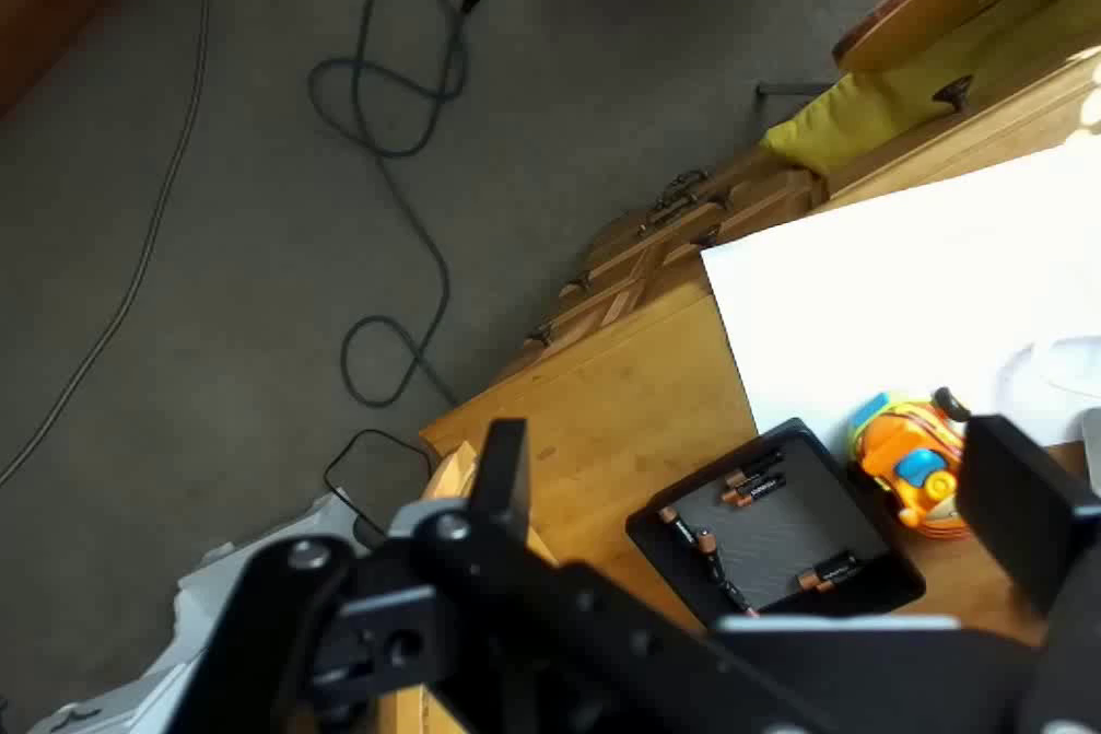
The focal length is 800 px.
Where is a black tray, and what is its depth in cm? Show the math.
Pixel: (819, 519)
Endpoints: (685, 602), (877, 495)
Size in pixels = √((877 - 685)² + (602 - 495)²) = 220 px
Physical size ≈ 17.7 cm
Distance = focal length · physical size / size in pixels = 800 · 17.7 / 220 = 64.4 cm
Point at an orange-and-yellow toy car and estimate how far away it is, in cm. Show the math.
Pixel: (902, 434)
Endpoints: (907, 400), (908, 527)
Size in pixels = √((908 - 907)² + (527 - 400)²) = 127 px
Physical size ≈ 9.6 cm
Distance = focal length · physical size / size in pixels = 800 · 9.6 / 127 = 60.5 cm
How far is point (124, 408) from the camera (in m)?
1.884
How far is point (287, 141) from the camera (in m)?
1.518
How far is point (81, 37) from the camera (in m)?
1.527
